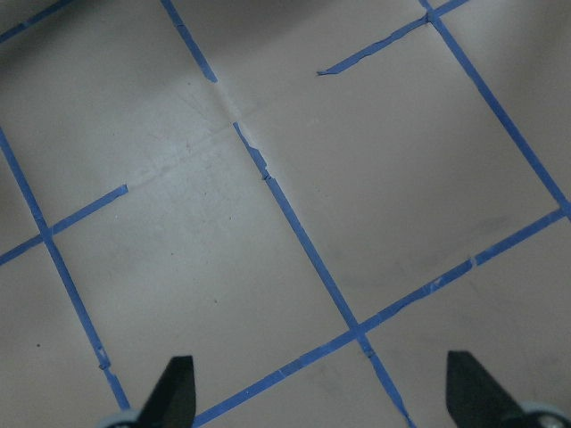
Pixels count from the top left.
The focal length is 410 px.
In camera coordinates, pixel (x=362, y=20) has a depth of 45.0 cm.
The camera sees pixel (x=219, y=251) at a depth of 42.9 cm.
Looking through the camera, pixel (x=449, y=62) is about 43.6 cm away.
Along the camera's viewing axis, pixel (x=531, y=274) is 40.1 cm out.
